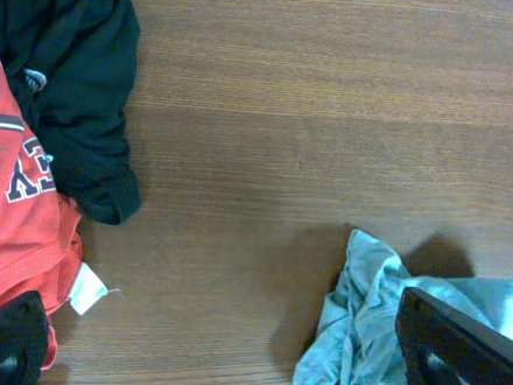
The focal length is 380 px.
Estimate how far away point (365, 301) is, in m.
0.335
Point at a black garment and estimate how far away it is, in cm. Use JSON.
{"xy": [54, 9], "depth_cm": 30.8}
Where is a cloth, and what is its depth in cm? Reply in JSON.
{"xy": [355, 355], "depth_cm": 33.3}
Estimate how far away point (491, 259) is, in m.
0.395
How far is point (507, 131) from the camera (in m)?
0.407
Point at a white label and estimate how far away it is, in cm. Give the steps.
Location: (90, 289)
Edges: (74, 280), (94, 303)
Span in pixels = √((94 - 74)² + (303 - 280)²) = 30 px
Actual span ≈ 2.8 cm
Distance = focal length × actual span / span in pixels = 380 × 2.8 / 30 = 35.5 cm
